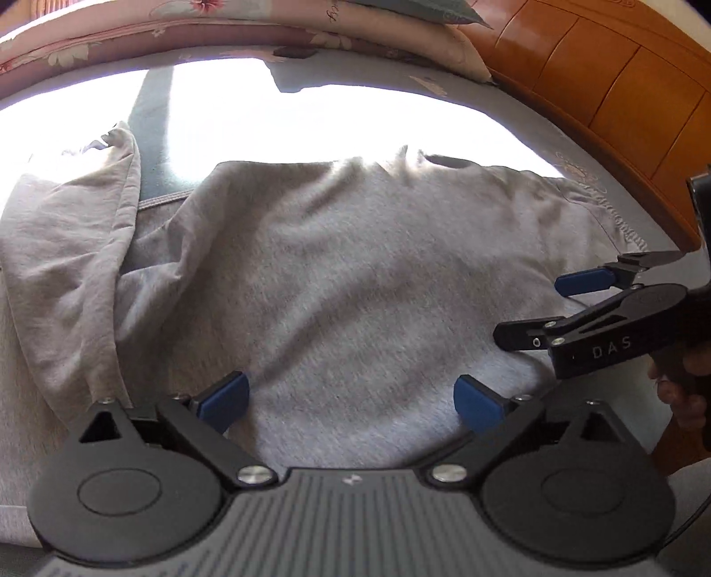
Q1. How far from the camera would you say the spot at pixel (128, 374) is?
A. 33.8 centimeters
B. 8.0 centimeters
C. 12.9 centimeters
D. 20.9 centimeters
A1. C. 12.9 centimeters

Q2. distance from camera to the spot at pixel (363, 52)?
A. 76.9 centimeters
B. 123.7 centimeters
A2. A. 76.9 centimeters

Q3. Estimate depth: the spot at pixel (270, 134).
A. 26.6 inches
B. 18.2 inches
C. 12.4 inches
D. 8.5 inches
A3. C. 12.4 inches

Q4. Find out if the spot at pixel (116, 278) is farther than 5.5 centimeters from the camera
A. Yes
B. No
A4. A. Yes

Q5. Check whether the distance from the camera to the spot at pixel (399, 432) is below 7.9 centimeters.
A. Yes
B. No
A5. B. No

